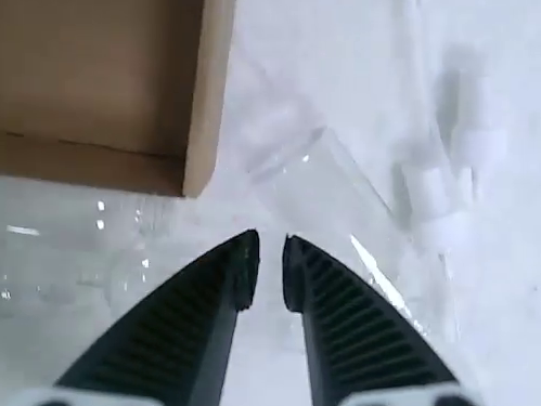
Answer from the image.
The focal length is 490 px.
Comparing the white spray tops @ (448, 187) with the cardboard box @ (208, 67), the object at greater depth is the white spray tops.
